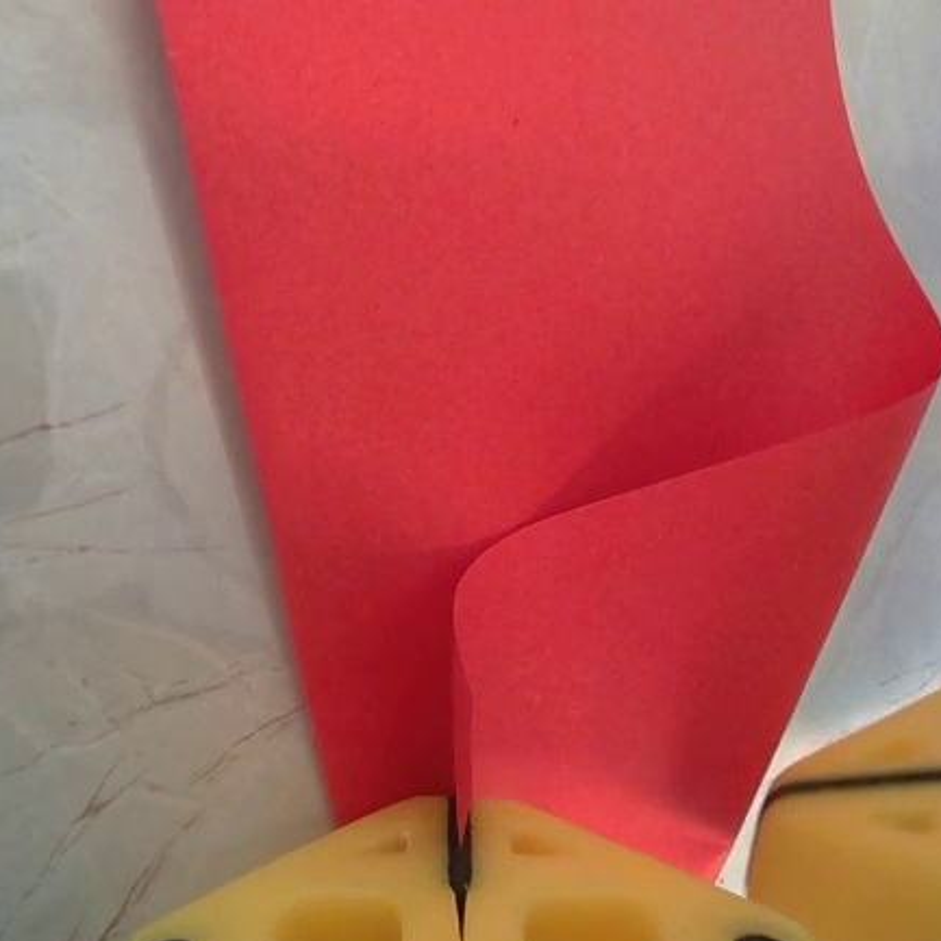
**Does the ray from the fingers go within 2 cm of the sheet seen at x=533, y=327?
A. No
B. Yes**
A.

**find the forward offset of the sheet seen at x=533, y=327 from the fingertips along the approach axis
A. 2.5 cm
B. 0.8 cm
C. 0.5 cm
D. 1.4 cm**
A.

